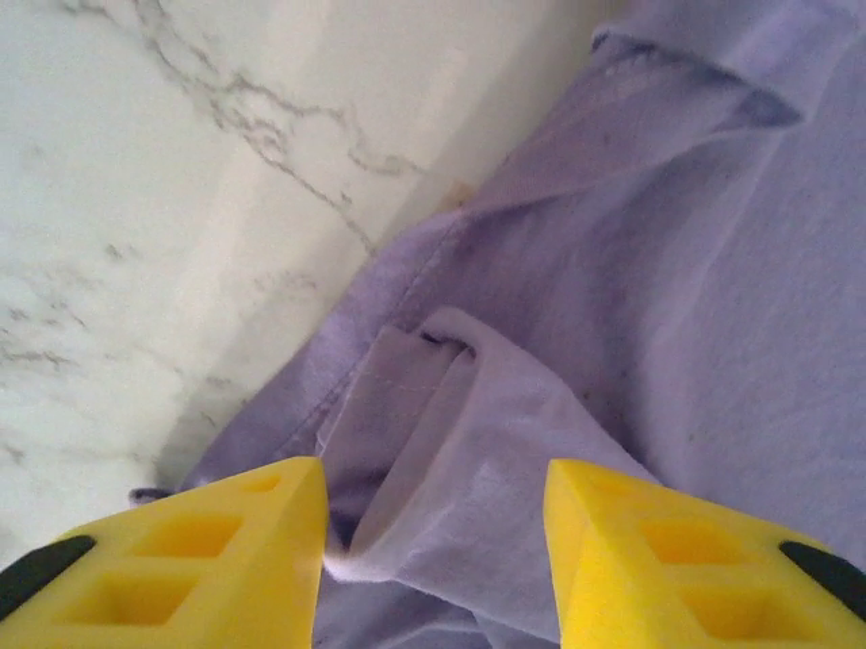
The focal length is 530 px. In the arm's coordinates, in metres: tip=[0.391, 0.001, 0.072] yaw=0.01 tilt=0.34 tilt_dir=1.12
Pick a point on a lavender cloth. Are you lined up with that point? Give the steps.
Lavender cloth: pixel (642, 304)
Going straight down, the gripper lands at: (413, 411)
Gap right in the image ≈ 0.068 m
Gap up in the image ≈ 0.022 m
Image right, in the arm's axes = (cos(yaw), sin(yaw)) = (cos(0.01), sin(0.01)) = (1.000, 0.010)
Image up, in the arm's axes = (-sin(yaw), cos(yaw)) = (-0.010, 1.000)
Move = gap right * image right + gap up * image up = 0.068 * (1.000, 0.010) + 0.022 * (-0.010, 1.000) = (0.068, 0.023) m
Goal = tip + move = (0.391, 0.001) + (0.068, 0.023) = (0.459, 0.024) m
Distance to move = sqrt(0.068^2 + 0.023^2) = 0.072 m
Lined up (within 0.02 m)? 0.072 >= 0.02, so no
